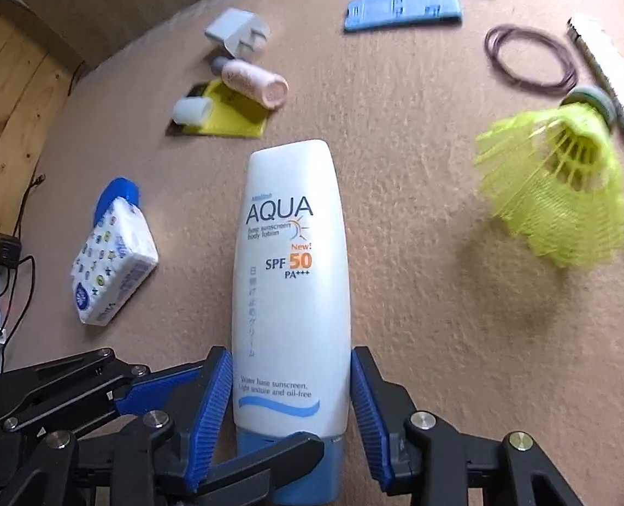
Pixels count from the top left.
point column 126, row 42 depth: 37.1 cm
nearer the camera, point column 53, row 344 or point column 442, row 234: point column 442, row 234
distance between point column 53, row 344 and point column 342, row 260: 29.9 cm
